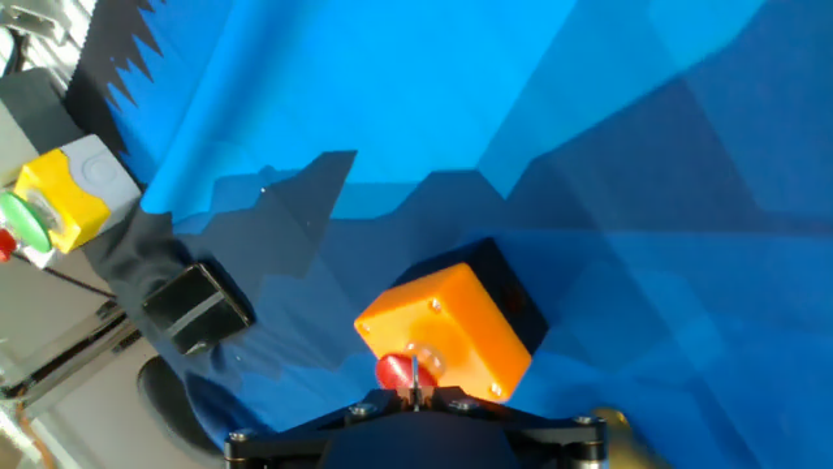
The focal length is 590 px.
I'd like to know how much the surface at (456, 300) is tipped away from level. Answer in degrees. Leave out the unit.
89

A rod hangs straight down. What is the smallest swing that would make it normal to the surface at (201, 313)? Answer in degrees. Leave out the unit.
3

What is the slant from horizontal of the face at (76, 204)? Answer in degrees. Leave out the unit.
89

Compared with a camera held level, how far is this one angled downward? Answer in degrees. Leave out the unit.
43

